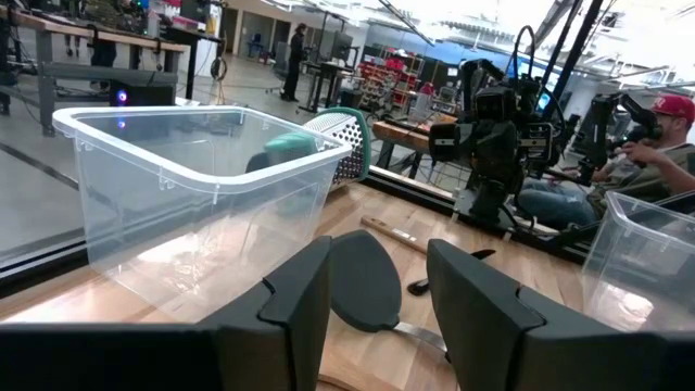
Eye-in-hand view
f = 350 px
Report the depth value at the spot at (26,169). Tell me briefly.
222.0 centimetres, roughly.
If you measured from the camera, would the spot at (481,97) or the spot at (53,315) be closer? Tell me briefly.
The spot at (53,315) is nearer the lens.
Tell me whether the spot at (340,315) is closer to the camera than the spot at (518,86). Answer yes or no.
Yes.
Compare the depth of the spot at (446,42) and the spot at (165,261). Which is farther? Tell me briefly.
Looks like the spot at (446,42).
How much distance lies between the spot at (53,315) and the spot at (26,169), point to point? Tell me briefly.
That's roughly 267.3 centimetres.
